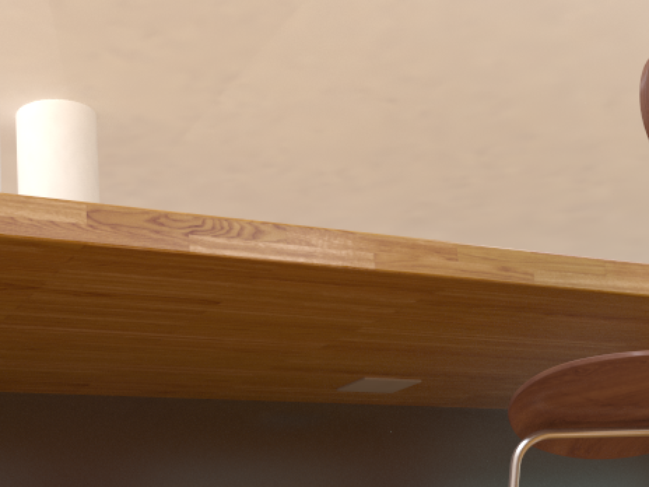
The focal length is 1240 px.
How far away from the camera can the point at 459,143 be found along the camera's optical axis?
7513 millimetres

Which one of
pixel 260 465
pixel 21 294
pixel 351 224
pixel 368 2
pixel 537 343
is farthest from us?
pixel 351 224

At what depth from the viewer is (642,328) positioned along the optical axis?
189 centimetres

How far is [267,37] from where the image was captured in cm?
622

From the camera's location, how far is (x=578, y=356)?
6.71 feet

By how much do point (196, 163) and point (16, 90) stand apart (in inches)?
54.1

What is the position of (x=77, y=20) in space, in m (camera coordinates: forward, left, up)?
(5.84, 1.15, 1.03)

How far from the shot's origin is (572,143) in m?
7.64

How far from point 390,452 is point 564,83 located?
494 centimetres

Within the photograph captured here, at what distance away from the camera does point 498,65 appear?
668 centimetres

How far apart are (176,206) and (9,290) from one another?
6625 millimetres

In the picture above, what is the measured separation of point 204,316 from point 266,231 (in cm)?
24

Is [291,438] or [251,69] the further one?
[251,69]

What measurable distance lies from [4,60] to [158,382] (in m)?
4.48

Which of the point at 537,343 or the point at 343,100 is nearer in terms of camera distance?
the point at 537,343

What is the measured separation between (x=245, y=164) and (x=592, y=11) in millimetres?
2286

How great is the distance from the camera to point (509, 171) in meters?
7.94

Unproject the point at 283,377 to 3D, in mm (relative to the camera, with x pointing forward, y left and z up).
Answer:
(2018, 67, -218)

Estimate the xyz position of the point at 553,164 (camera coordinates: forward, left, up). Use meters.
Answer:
(7.90, -1.42, 0.48)

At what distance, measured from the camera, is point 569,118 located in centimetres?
732

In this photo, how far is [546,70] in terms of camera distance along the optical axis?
22.2ft

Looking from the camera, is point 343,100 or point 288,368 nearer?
point 288,368

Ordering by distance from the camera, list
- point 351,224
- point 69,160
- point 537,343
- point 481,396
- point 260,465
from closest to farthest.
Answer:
point 537,343 → point 260,465 → point 481,396 → point 69,160 → point 351,224
